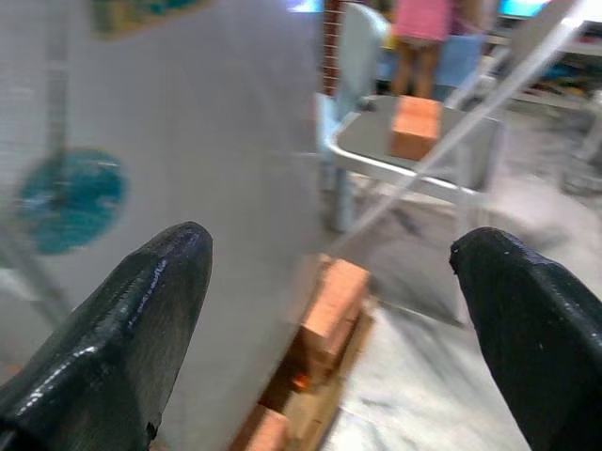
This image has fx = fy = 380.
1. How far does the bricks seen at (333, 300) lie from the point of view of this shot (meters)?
0.834 m.
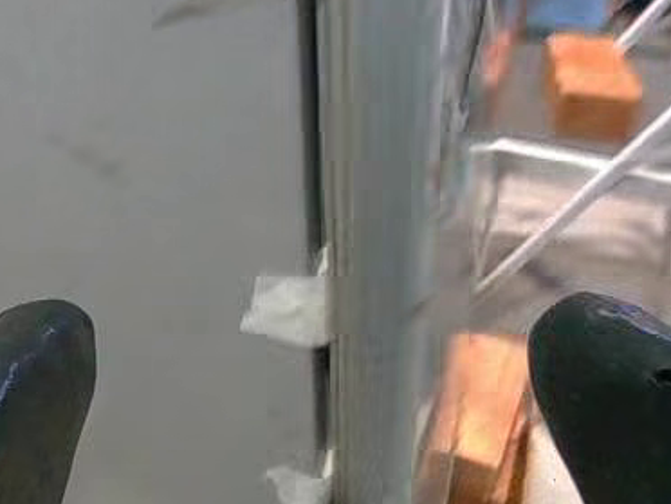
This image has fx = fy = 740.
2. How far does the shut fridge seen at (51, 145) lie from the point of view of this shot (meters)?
0.295 m.
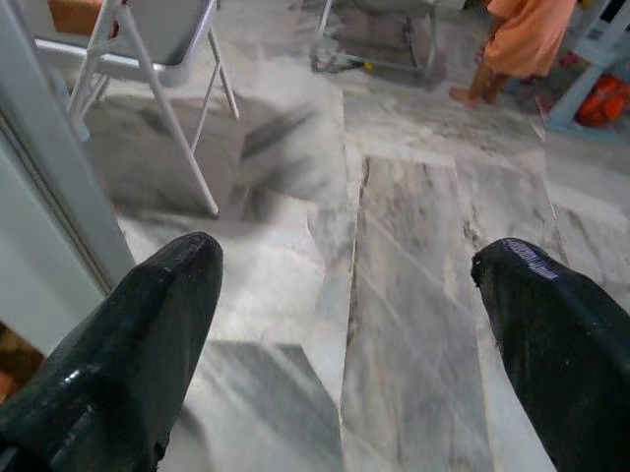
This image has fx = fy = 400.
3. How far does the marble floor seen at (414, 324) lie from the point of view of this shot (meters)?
0.970 m.
